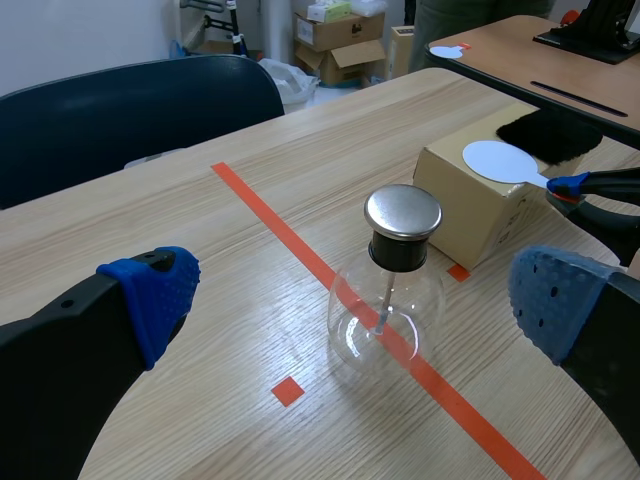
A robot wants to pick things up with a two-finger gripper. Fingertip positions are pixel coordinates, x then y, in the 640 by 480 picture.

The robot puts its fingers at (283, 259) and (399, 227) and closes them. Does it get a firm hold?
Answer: No

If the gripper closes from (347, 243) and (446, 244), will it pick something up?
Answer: Yes

